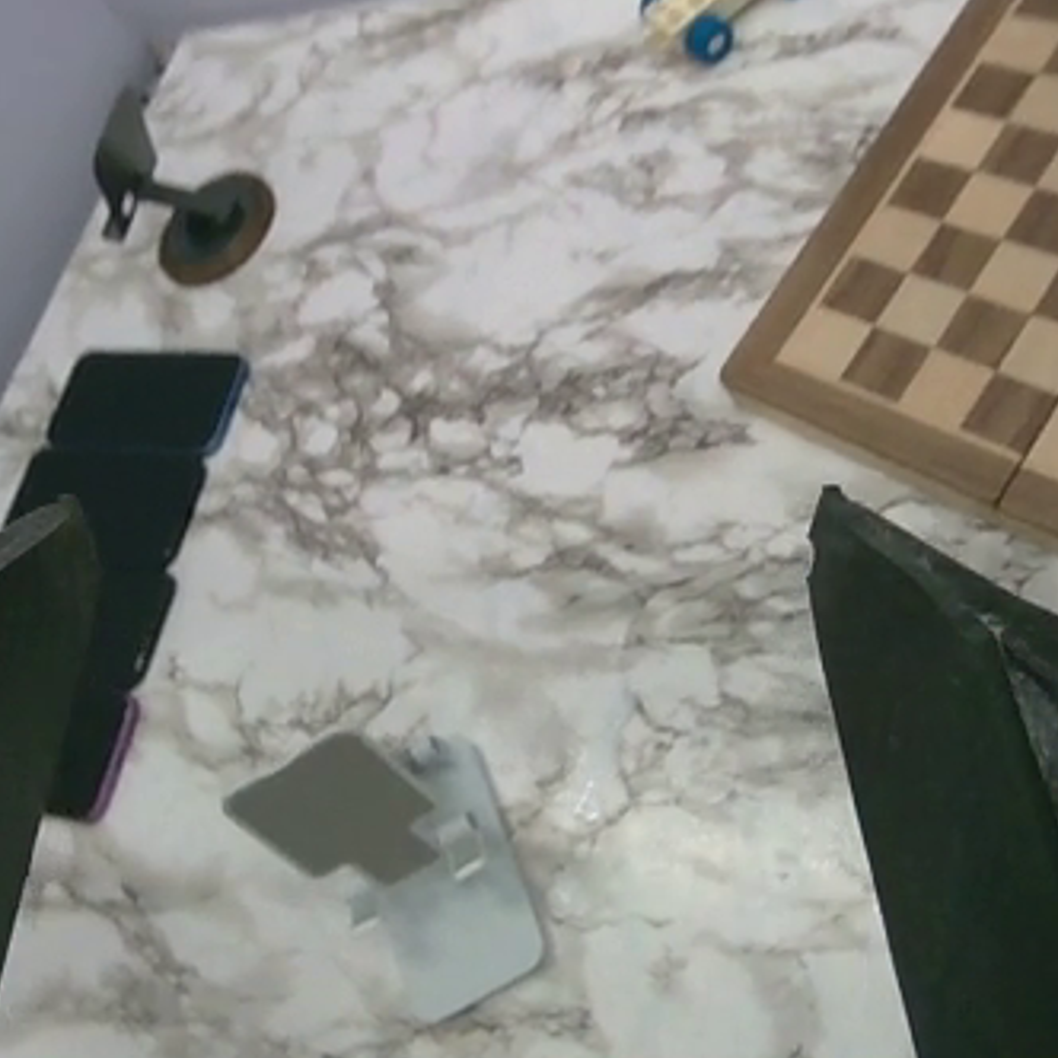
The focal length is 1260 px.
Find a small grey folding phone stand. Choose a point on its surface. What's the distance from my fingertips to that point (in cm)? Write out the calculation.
Where the fingertips would meet: at (447, 539), depth: about 14.9 cm
Small grey folding phone stand: at (415, 826), depth: about 50.9 cm
Ahead = object depth - fingertip depth = 50.9 - 14.9 = 36.0 cm
Right of the fingertips: about -2.8 cm
Down from the fingertips: about 16.5 cm
Total distance = sqrt(ahead^2 + right^2 + down^2) = sqrt(36.0^2 + (-2.8)^2 + 16.5^2) = 39.7 cm
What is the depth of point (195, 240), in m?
0.846
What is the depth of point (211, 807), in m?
0.627
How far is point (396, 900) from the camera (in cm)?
53.5
